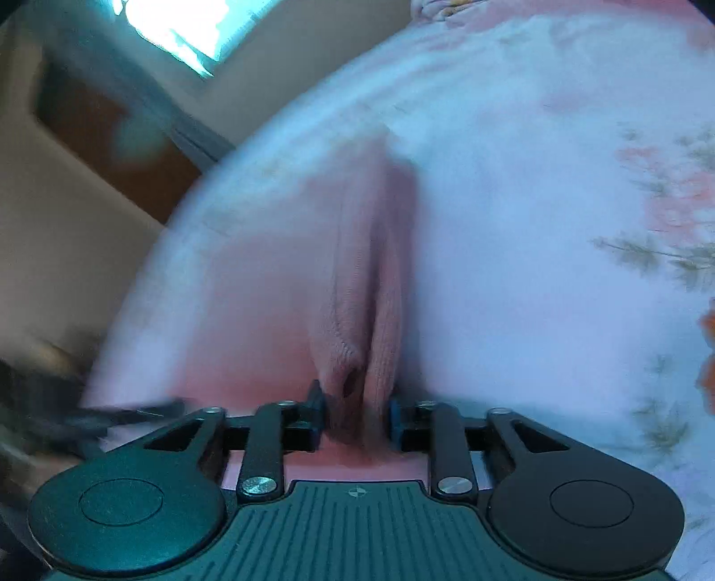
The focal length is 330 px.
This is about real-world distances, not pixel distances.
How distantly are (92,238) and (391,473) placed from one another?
9.007 ft

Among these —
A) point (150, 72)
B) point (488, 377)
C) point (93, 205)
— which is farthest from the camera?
point (93, 205)

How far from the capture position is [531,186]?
16.6 cm

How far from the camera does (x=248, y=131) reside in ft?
5.745

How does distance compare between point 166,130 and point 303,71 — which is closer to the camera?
point 303,71

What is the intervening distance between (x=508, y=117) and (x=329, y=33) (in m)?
1.602

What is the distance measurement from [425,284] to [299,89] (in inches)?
70.41

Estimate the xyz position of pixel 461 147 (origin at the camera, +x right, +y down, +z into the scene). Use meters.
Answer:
(0.083, -0.122, 0.224)

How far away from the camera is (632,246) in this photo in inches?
4.38

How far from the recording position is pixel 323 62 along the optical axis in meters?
1.369

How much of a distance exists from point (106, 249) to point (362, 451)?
2712 mm

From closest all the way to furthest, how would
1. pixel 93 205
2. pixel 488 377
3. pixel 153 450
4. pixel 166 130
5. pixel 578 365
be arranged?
pixel 153 450, pixel 578 365, pixel 488 377, pixel 166 130, pixel 93 205

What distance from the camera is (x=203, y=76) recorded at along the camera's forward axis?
1458 mm

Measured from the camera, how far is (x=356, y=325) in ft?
0.458

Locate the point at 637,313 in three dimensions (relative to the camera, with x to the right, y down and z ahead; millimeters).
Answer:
(116, 2, 99)

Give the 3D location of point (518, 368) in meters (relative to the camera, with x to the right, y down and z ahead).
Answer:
(0.069, 0.025, 0.125)

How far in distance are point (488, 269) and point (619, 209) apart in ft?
0.263

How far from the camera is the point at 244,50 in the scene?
1335 mm

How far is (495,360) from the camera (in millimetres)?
134

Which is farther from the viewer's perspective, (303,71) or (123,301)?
(123,301)

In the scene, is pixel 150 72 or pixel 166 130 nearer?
pixel 150 72

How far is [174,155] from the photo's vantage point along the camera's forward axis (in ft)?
6.149

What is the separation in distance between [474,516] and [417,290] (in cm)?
14.5
